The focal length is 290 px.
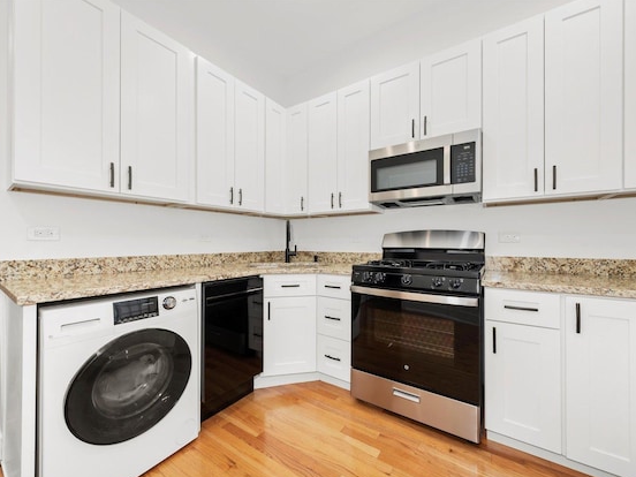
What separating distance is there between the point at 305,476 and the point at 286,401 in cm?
71

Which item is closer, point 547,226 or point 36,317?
point 36,317

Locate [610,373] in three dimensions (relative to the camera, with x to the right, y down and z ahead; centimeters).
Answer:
(140, 65, 130)

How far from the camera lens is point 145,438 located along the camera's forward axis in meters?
1.49

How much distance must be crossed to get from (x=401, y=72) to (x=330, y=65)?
1.23 m

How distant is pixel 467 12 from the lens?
2.34 m

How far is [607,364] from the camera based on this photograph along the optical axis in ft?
4.29

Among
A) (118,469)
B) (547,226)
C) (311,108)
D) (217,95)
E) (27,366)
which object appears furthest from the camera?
(311,108)

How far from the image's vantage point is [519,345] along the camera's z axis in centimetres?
153

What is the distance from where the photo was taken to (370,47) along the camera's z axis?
2890 millimetres

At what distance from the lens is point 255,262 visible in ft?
10.1

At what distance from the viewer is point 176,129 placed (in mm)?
2065

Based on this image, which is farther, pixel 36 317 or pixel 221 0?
pixel 221 0

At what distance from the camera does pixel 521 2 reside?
212cm

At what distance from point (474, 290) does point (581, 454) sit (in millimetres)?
916

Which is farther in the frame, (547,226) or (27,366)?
(547,226)

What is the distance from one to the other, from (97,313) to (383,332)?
1.59m

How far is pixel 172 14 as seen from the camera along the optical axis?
99.9 inches

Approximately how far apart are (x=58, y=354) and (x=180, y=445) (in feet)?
2.84

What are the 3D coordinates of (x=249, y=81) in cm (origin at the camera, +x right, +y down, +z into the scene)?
(-75, -174, 324)

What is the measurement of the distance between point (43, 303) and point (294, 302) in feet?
4.86

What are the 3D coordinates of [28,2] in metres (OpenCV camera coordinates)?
(-1.38, -1.13, 1.45)

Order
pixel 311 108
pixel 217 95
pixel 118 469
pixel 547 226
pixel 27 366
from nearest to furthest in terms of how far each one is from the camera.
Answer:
pixel 27 366 → pixel 118 469 → pixel 547 226 → pixel 217 95 → pixel 311 108
